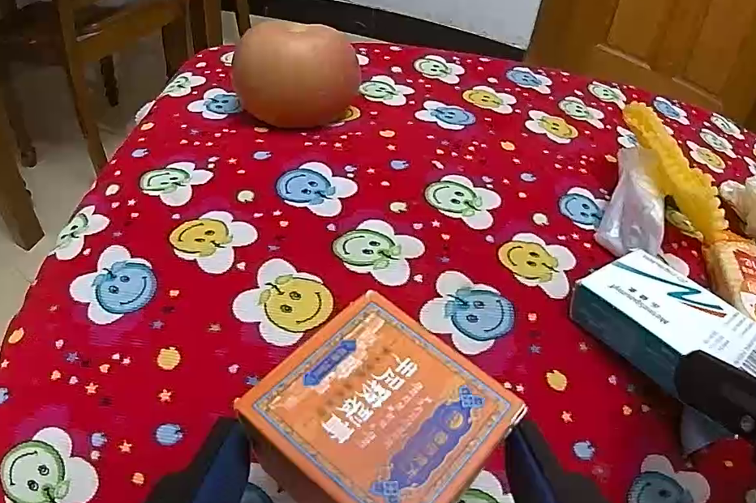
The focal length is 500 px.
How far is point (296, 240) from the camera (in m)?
0.21
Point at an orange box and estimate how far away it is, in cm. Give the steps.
Position in the image: (376, 426)
Opposite edges: (294, 352), (459, 496)
Span in pixels = √((459 - 294)² + (496 - 352)²) = 219 px
Real span ≈ 4.6 cm
Depth = focal length × real span / span in pixels = 500 × 4.6 / 219 = 10.5 cm
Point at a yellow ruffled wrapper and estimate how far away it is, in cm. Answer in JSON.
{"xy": [696, 195], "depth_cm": 21.0}
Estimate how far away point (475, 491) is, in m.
0.15
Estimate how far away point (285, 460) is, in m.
0.10
